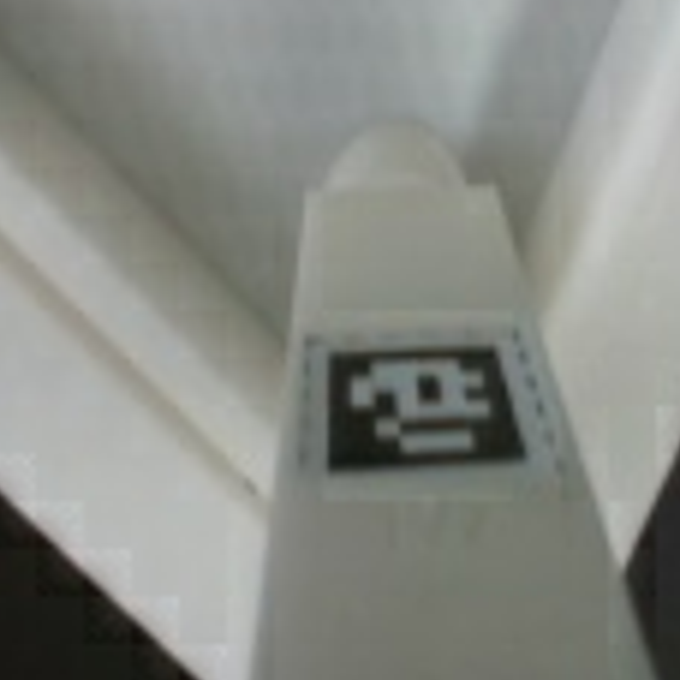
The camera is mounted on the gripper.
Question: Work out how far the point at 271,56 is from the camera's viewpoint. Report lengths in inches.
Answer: 6.9 in

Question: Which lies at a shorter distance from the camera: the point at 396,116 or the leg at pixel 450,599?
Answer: the leg at pixel 450,599

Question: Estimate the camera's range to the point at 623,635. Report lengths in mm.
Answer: 75 mm

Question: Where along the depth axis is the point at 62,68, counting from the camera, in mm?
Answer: 177 mm

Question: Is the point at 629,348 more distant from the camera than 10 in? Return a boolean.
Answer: false

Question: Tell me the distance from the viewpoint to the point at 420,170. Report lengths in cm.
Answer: 16.6 cm

